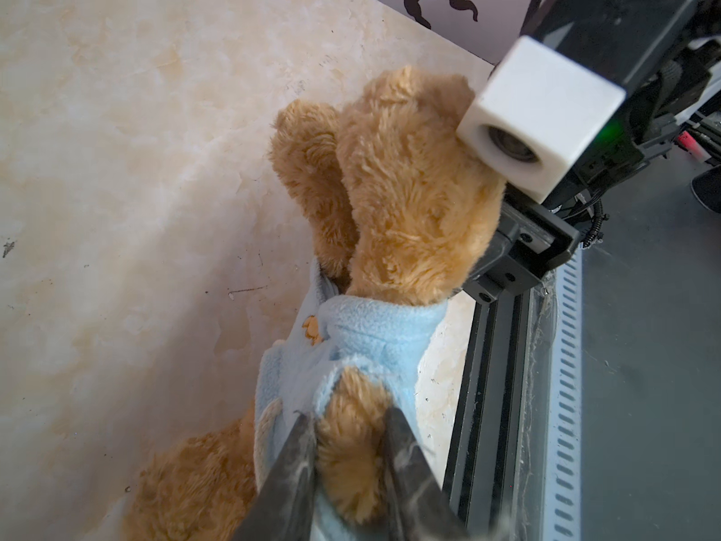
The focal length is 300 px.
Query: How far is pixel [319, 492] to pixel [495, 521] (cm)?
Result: Approximately 26.7 cm.
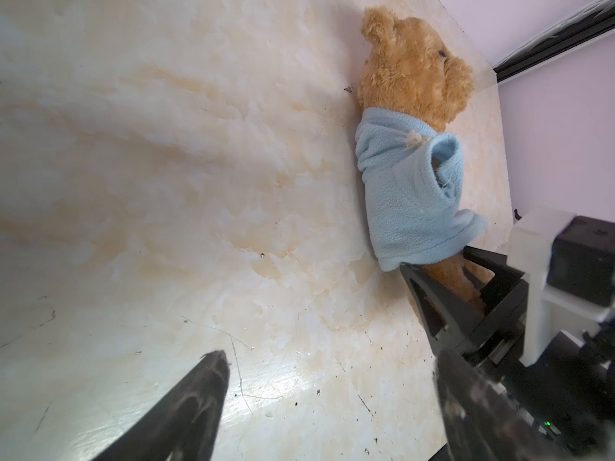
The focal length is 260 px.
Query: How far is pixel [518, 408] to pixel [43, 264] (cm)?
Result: Approximately 29.5 cm.
